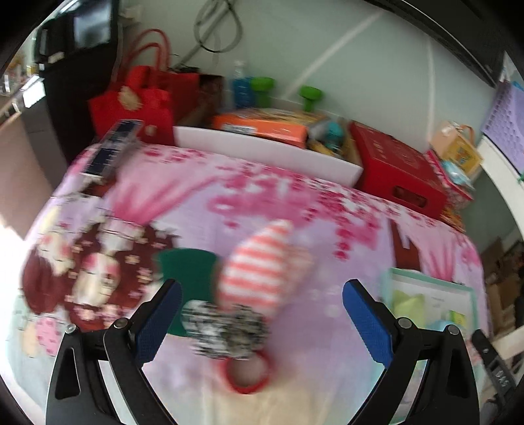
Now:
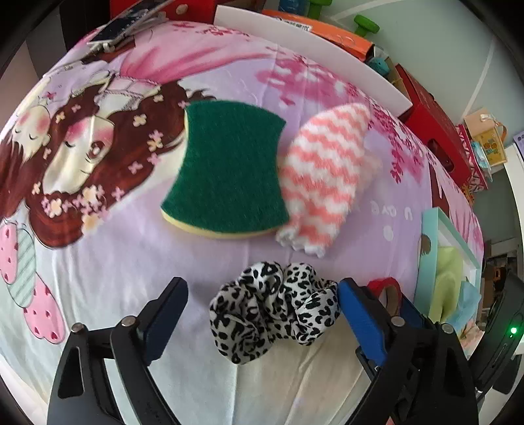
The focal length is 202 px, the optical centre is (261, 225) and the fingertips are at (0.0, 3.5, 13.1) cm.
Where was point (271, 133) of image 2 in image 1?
[206, 270]
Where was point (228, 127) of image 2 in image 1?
[181, 270]
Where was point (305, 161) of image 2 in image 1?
[234, 284]
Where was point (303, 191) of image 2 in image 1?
[235, 305]
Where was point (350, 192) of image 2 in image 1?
[272, 299]
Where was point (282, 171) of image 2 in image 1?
[220, 294]
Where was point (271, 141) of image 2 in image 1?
[207, 276]
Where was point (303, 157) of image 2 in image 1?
[232, 282]
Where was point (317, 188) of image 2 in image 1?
[245, 302]
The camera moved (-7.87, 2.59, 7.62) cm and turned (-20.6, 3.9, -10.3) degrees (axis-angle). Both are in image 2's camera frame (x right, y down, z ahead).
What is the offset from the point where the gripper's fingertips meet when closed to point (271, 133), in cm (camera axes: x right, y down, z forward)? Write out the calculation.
In image 1: (206, 270)
Lens distortion: small
With the camera's turn undone = (206, 270) rotated by (20.6, -3.9, 10.3) degrees = (191, 185)
Disparity in x = 191 - 271 = -80 px
Pixels from centre = 191 - 261 = -70 px
Depth = (focal length × move right - pixels from centre × move ahead) / disparity = (202 × (-7.87) - (-70) × 7.62) / (-80) = (-1589.74 - (-533.4)) / (-80) = -1056.34 / (-80) = 13.2 cm
Right of the camera ≈ 0.7 cm
Down from the camera ≈ -6.5 cm
From the fingertips = (right, down, depth) - fingertips = (0.7, -6.5, 13.2) - (0.0, 3.5, 13.1) = (0.7, -10.0, 0.1) cm
Between the fingers? no
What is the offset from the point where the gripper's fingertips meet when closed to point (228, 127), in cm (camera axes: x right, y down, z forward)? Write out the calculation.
In image 1: (181, 270)
Lens distortion: too large to triangulate
Depth ≈ 12.2 cm
Right of the camera ≈ -2.2 cm
Down from the camera ≈ -6.5 cm
From the fingertips = (right, down, depth) - fingertips = (-2.2, -6.5, 12.2) - (0.0, 3.5, 13.1) = (-2.2, -10.0, -0.9) cm
Between the fingers? no
